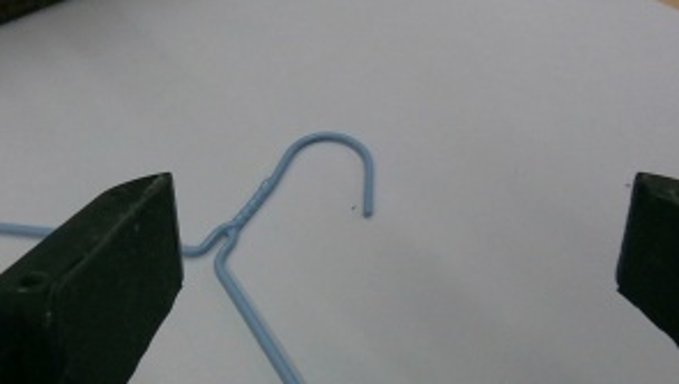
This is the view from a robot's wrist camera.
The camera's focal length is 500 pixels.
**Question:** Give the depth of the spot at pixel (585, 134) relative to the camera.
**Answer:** Looks like 27.5 centimetres.

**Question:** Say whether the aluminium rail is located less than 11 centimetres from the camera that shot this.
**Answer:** I'd need a view that shows the aluminium rail, and this one doesn't.

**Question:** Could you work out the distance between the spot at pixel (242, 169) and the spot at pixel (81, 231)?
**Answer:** That's roughly 19.7 centimetres.

